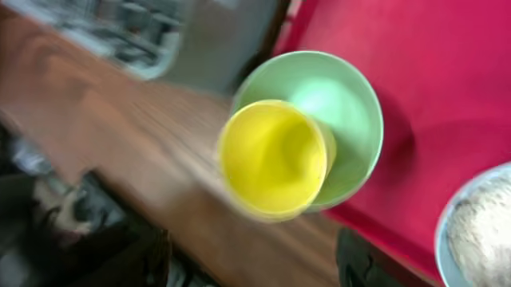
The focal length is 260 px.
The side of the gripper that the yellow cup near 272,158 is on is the right.
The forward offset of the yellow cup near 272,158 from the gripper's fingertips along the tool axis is 0.134 meters.
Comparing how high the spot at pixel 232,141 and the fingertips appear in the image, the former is higher.
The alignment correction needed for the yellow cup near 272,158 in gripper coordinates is 0.017 meters right and 0.038 meters down.
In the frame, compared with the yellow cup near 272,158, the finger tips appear lower.
